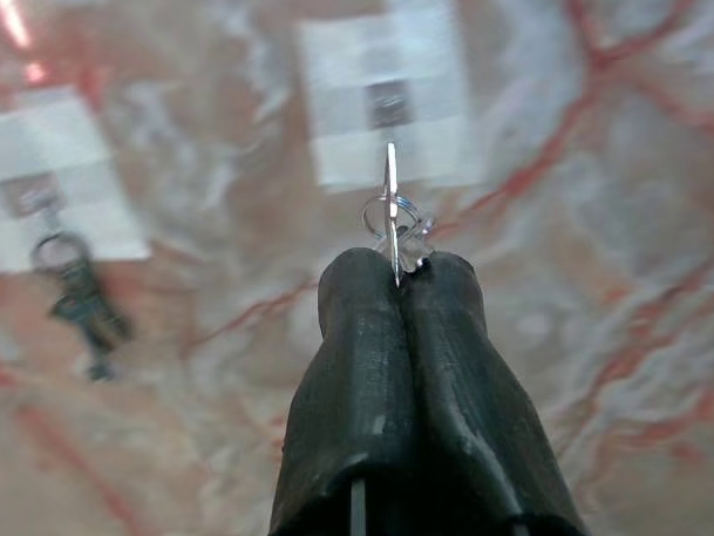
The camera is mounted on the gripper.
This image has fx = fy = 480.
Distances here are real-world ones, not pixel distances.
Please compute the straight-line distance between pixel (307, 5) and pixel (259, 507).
~15.3 inches
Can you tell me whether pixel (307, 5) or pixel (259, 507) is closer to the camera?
pixel (307, 5)
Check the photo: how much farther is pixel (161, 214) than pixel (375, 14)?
~1.6 inches
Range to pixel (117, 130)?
~10.4 inches
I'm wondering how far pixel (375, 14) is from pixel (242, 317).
~8.0 inches
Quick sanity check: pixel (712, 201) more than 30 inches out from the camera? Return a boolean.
false
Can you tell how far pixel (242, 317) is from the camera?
~12.7 inches
